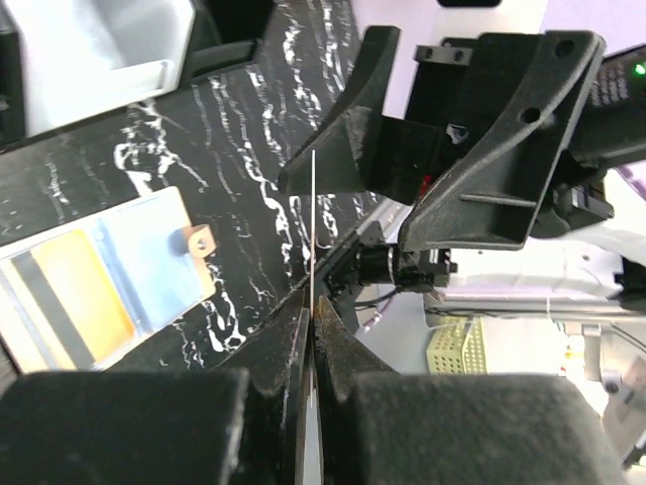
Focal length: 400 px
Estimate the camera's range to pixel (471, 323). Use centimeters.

89.0

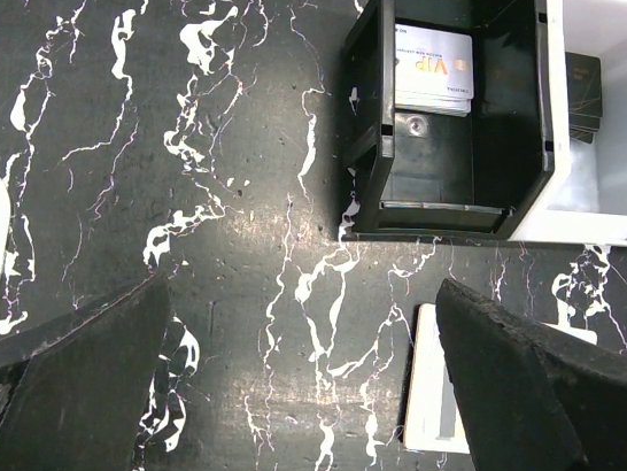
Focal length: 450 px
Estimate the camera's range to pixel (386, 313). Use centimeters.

33.6

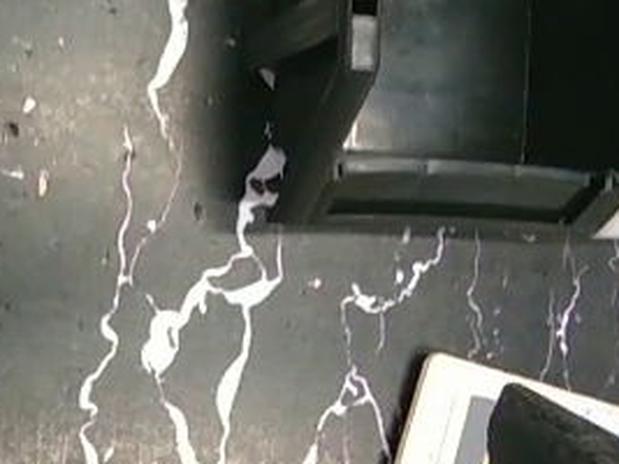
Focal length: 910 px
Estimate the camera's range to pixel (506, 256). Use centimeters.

34.5

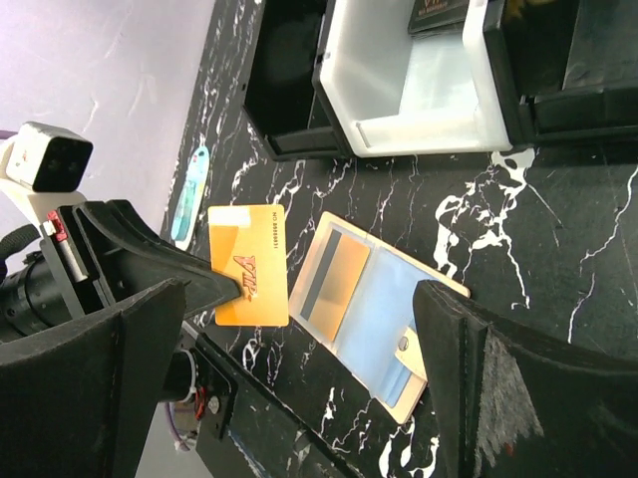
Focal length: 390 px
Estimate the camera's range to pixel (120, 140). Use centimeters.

66.2

